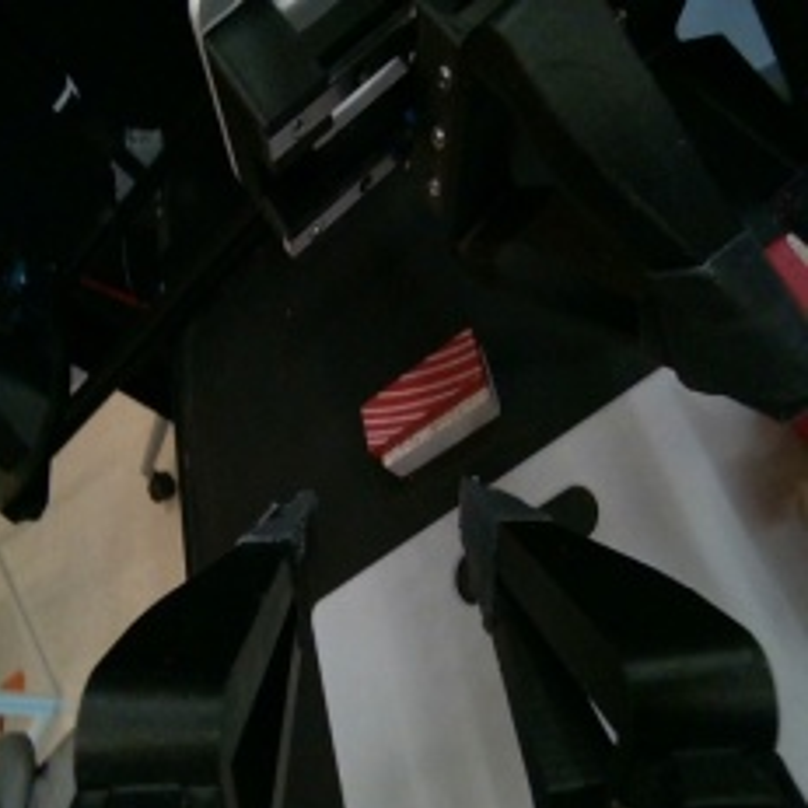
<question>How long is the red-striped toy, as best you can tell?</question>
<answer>Approx. 7.6 cm.</answer>
